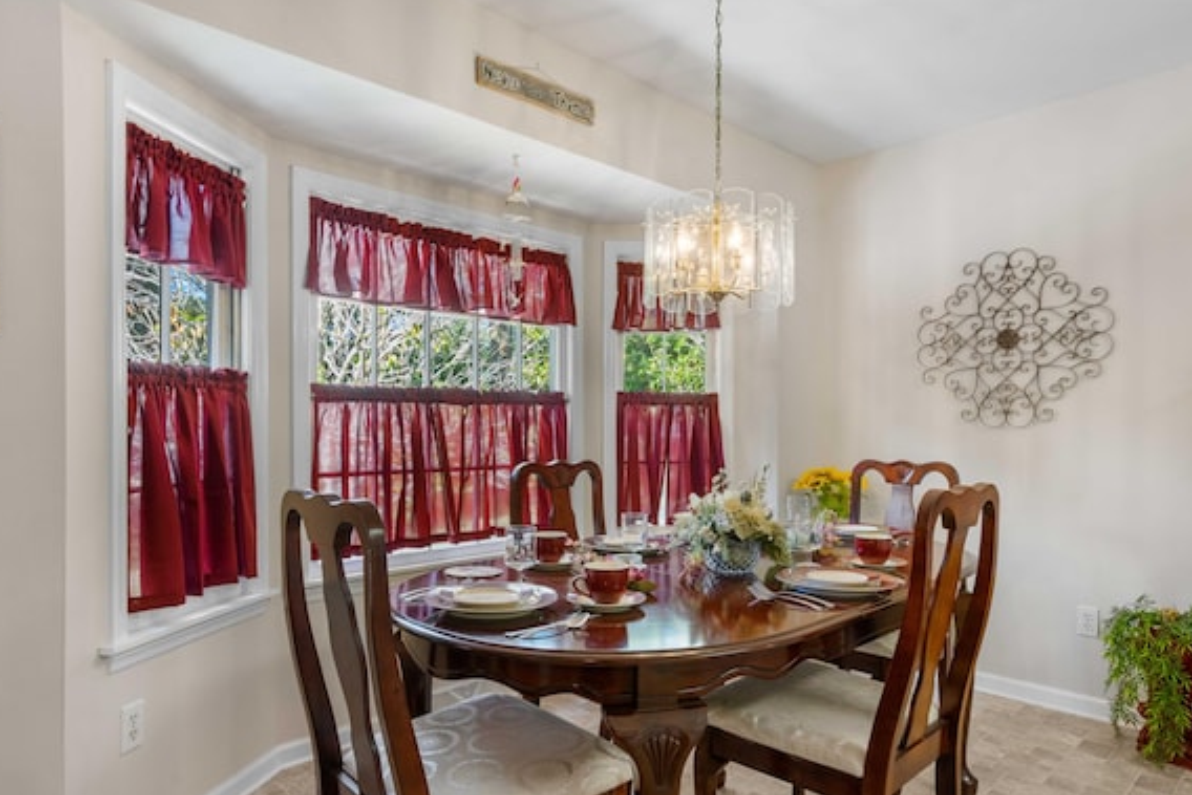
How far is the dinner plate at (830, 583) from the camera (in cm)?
197.6
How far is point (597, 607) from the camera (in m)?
1.772
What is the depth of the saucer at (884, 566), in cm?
229.3
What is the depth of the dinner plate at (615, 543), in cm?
250.4
